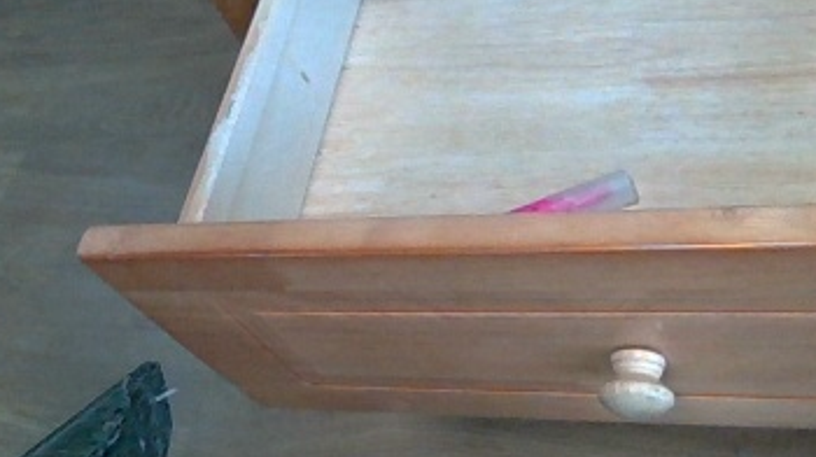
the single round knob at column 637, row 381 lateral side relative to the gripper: Right
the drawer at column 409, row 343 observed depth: 34.2 cm
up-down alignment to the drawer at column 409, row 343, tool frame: Down 15.4 cm
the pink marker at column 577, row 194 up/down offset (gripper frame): Down 13.1 cm
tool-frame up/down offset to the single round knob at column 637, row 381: Down 14.1 cm
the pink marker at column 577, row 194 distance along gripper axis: 25.9 cm
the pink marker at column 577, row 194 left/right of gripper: Right
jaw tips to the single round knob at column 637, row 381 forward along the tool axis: 15.6 cm
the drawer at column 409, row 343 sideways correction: Left 2.6 cm
